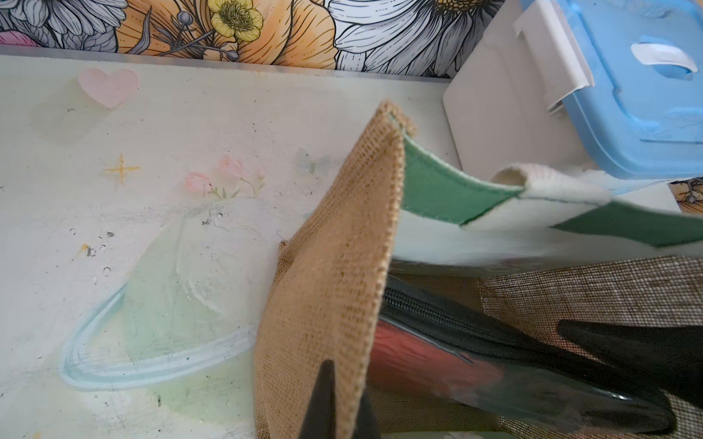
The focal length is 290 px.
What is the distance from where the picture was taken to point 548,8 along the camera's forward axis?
0.907 feet

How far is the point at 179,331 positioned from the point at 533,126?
0.393 m

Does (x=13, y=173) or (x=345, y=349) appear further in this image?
(x=13, y=173)

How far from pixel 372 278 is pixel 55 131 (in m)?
0.361

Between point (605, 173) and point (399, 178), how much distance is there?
0.286 m

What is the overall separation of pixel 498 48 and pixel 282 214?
307mm

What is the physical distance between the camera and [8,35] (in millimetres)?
288

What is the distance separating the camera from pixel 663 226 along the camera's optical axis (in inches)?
5.27

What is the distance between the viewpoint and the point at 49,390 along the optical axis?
0.214 meters

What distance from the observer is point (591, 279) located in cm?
24.3

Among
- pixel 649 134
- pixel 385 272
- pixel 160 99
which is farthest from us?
pixel 160 99

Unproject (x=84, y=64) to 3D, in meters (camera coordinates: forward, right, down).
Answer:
(0.296, -0.285, -0.155)

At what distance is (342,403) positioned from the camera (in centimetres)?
7.5

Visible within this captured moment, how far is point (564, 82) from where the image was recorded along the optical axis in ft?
0.861

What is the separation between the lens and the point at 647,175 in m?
0.262

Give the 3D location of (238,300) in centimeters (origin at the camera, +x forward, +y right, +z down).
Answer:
(27.4, -10.8, 7.3)

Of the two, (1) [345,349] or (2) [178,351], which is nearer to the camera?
(1) [345,349]

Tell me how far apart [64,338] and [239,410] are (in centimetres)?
15.0

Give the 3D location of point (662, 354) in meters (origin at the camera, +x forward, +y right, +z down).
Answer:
(0.161, 0.166, 0.068)

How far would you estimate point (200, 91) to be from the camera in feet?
1.078

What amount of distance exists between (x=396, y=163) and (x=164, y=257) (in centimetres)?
26.4

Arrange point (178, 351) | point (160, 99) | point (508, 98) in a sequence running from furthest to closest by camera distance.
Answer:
1. point (508, 98)
2. point (160, 99)
3. point (178, 351)

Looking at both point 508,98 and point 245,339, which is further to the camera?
point 508,98
